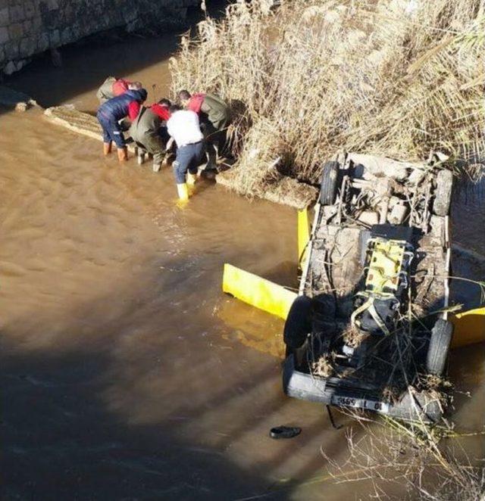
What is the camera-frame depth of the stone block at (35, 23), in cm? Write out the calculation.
Opposite edges: (36, 15), (36, 33)
Real span parallel to the image plane ≈ 37.5 cm
Apparent span = 33 − 15 = 18 px
Focal length ≈ 740 px
Depth = focal length × real span / apparent span = 740 × 37.5 / 18 = 1541.7 cm
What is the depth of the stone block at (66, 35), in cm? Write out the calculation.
Opposite edges: (65, 28), (65, 44)
Real span parallel to the image plane ≈ 35.0 cm
Apparent span = 44 − 28 = 16 px
Depth = focal length × real span / apparent span = 740 × 35.0 / 16 = 1618.8 cm
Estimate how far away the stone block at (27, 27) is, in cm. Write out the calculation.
Opposite edges: (27, 19), (27, 32)
Real span parallel to the image plane ≈ 27.1 cm
Apparent span = 32 − 19 = 13 px
Depth = focal length × real span / apparent span = 740 × 27.1 / 13 = 1542.6 cm
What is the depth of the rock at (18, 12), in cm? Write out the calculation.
Opposite edges: (17, 1), (17, 20)
Real span parallel to the image plane ≈ 37.7 cm
Apparent span = 20 − 1 = 19 px
Depth = focal length × real span / apparent span = 740 × 37.7 / 19 = 1468.3 cm
